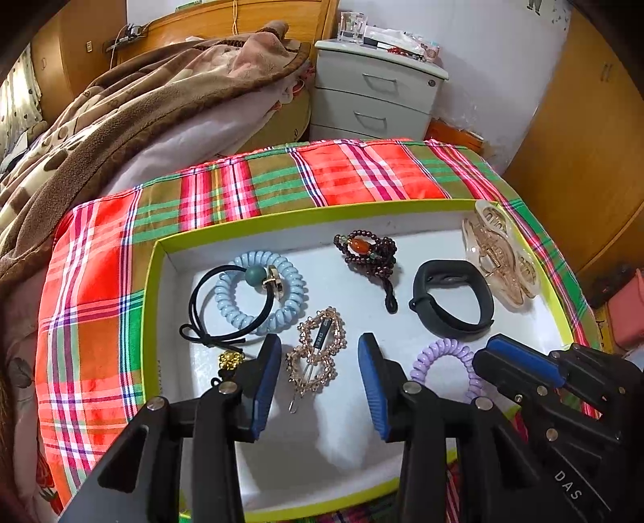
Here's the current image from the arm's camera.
In camera coordinates, the surface at <239, 193> has a depth of 190 mm.
Relative to the camera, the white tray at <282, 451> sits at a depth of 103 mm.
In this image, the depth of the surface at <147, 220> is roughly 167 mm.
From the lens, the surface at <225, 227> is about 136 mm away.
The surface at <448, 205> sits 173 mm from the camera.
The surface at <294, 141> lies at roughly 701 mm from the camera.
The distance from the camera to the surface at <203, 148> is 356 mm.
The surface at <448, 205> and the white tray at <282, 451> are 203 mm apart.
